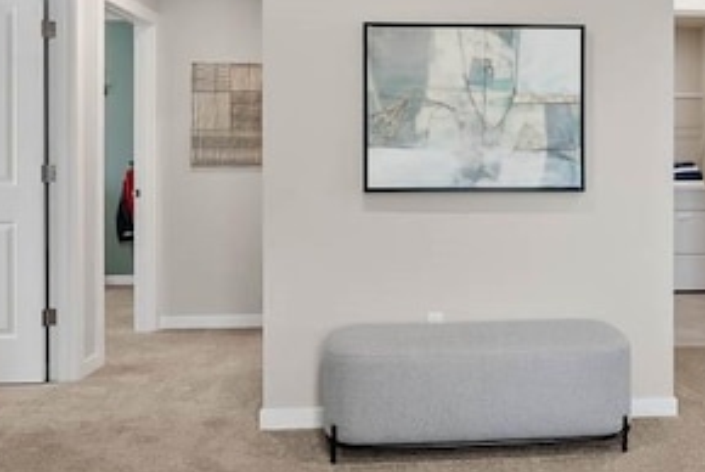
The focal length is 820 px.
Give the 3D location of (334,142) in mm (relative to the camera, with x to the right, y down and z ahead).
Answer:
(-67, -399, 3500)

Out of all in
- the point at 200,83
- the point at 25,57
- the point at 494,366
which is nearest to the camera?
the point at 494,366

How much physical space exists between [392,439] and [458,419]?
0.25m

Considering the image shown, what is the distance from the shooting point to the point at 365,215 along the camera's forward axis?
353 cm

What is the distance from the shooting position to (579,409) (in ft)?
10.2

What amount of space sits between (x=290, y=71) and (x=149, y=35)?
2443mm

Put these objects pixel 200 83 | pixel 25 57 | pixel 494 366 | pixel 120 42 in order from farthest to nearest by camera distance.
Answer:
1. pixel 120 42
2. pixel 200 83
3. pixel 25 57
4. pixel 494 366

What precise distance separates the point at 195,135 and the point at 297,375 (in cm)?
267

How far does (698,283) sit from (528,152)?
3.95 m

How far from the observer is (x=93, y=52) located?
184 inches

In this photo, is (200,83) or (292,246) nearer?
(292,246)

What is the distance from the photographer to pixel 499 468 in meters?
3.06

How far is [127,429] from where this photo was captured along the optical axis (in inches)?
148

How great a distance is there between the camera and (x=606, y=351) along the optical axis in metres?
3.11

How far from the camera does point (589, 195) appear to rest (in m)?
3.48

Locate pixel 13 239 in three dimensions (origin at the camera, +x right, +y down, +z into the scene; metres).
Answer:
(-1.68, 0.00, 4.47)

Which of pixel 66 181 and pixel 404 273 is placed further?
pixel 66 181

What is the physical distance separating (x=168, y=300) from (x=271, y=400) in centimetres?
242

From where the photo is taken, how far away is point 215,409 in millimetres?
3968

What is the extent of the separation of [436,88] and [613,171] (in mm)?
855

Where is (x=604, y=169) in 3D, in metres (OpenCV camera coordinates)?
(1.10, -0.29, 3.47)

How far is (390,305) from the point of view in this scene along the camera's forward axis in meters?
3.56

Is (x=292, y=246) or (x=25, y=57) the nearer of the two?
(x=292, y=246)
